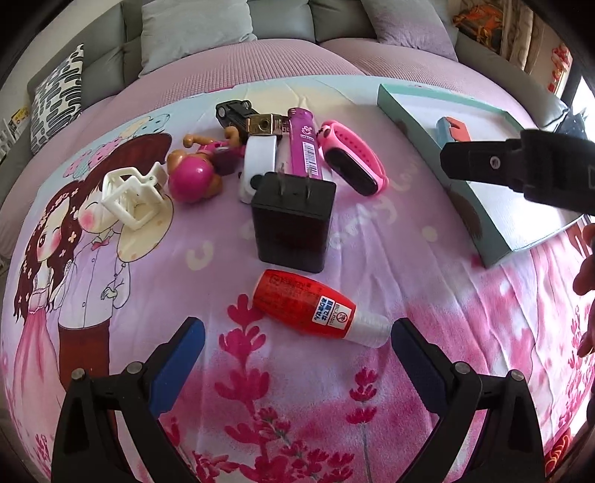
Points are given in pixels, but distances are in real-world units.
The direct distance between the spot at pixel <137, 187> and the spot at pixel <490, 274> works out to 27.3 cm.
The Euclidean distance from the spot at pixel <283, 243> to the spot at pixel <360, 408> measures 9.9 cm.
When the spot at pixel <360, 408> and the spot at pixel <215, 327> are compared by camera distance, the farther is the spot at pixel <215, 327>.
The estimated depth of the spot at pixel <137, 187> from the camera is 13.1 cm.
